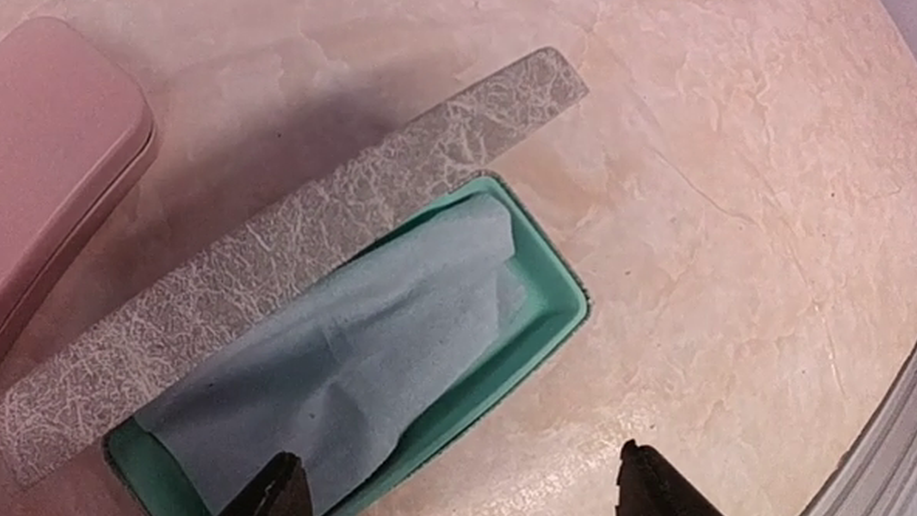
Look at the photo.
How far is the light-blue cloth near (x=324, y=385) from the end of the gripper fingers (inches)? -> Distance is 3.0 in.
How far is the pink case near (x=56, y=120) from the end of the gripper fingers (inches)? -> Distance is 6.0 in.
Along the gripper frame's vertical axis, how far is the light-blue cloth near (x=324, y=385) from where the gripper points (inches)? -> Go 1.2 in down.
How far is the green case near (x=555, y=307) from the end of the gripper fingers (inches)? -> Distance is 4.2 in.
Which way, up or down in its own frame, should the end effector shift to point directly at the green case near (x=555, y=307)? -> It's down.
